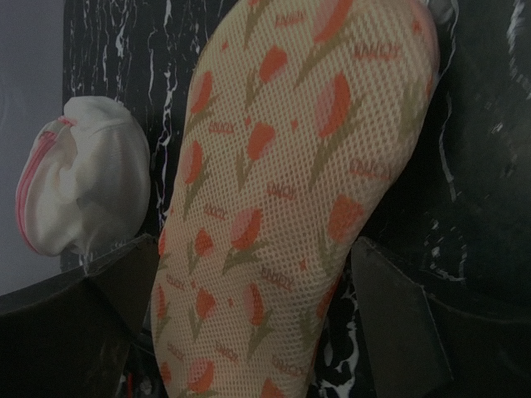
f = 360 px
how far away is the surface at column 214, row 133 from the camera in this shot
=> The surface at column 214, row 133 lies at roughly 9.0 inches from the camera.
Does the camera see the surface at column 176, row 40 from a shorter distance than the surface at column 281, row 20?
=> No
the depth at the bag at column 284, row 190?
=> The camera depth at the bag at column 284, row 190 is 7.6 inches.
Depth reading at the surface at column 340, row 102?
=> The estimated depth of the surface at column 340, row 102 from the camera is 6.6 inches.
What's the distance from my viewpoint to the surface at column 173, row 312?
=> The estimated depth of the surface at column 173, row 312 from the camera is 10.7 inches.
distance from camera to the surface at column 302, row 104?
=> Looking through the camera, the surface at column 302, row 104 is about 7.2 inches away.
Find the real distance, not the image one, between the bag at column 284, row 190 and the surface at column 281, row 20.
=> The estimated distance from the surface at column 281, row 20 to the bag at column 284, row 190 is 3.8 inches.
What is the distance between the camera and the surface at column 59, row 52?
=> The distance between the lens and the surface at column 59, row 52 is 26.9 inches.
